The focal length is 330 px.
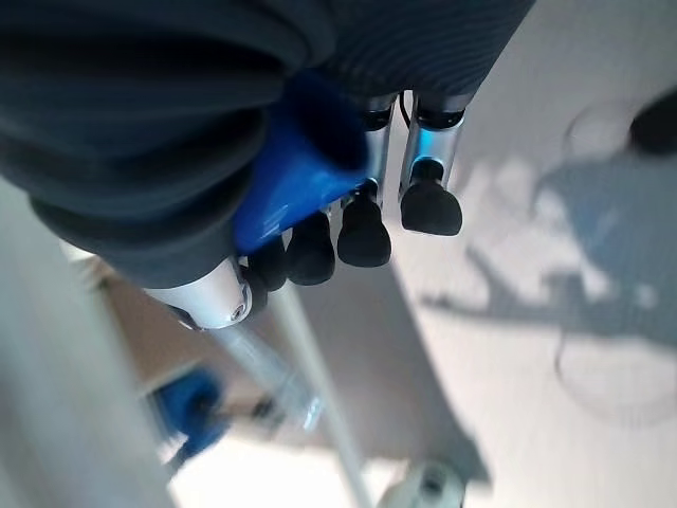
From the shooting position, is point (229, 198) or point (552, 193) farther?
point (552, 193)

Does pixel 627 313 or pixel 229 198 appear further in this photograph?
pixel 627 313

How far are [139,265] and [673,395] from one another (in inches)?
21.57

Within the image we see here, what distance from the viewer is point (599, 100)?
14.98 inches

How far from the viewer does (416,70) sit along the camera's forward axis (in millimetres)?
93

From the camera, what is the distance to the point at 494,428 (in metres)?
0.506

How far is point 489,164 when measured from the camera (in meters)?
0.456

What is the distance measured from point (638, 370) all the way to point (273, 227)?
498 mm

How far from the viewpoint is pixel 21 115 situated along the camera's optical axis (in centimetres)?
4.3

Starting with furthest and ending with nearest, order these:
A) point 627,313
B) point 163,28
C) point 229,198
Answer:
point 627,313 > point 229,198 > point 163,28

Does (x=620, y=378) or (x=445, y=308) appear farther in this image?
(x=445, y=308)

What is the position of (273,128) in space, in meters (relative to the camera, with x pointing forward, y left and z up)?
(0.093, 0.013, 0.040)

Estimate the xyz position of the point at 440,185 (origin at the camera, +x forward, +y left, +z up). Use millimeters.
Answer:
(135, -48, 34)

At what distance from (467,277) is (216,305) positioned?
46.3 cm

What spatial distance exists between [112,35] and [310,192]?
2.47 inches

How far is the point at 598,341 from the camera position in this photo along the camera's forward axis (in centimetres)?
41.2

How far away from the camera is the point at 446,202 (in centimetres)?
12.8

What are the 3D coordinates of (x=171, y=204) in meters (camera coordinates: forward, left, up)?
(0.060, 0.027, 0.012)

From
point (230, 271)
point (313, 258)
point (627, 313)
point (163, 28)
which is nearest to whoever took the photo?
point (163, 28)

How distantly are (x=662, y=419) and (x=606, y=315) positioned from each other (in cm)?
13.0

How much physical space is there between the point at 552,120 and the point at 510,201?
0.341 ft

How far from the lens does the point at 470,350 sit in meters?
0.509

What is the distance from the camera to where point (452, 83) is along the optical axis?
10.0 cm
